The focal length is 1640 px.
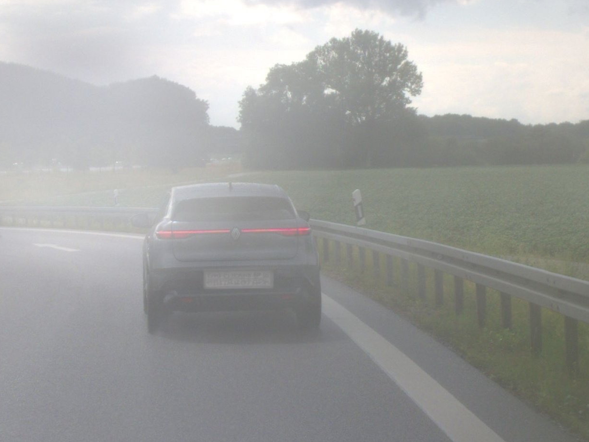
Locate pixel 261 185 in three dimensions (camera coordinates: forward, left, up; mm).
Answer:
(15412, 315, 330)

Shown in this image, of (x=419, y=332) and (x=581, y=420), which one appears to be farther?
(x=419, y=332)

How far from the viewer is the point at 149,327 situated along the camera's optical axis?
605 inches

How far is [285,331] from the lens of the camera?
15463mm

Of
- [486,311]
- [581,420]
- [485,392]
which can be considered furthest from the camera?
[486,311]

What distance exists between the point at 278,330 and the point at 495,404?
15.5 ft

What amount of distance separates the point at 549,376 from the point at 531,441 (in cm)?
296

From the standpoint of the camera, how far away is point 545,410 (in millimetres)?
10978

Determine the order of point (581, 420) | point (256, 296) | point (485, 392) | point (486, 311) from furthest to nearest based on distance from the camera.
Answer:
point (486, 311)
point (256, 296)
point (485, 392)
point (581, 420)

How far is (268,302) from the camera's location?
50.5 feet

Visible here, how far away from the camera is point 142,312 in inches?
604

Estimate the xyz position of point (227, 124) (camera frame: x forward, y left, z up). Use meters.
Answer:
(15.16, 0.62, 0.89)

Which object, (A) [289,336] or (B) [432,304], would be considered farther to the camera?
(B) [432,304]

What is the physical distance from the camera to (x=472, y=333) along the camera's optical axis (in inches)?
634

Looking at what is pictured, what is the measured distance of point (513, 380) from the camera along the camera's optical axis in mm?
12334

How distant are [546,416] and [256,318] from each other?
5200mm

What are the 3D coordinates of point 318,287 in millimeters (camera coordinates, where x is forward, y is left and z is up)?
(15471, -226, -620)

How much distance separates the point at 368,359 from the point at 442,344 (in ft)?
2.35

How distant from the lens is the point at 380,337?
15.6 metres

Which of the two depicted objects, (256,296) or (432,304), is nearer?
(256,296)

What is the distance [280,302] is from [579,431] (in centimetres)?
544

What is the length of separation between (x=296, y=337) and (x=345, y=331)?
0.47 meters

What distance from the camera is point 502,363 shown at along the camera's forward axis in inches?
527
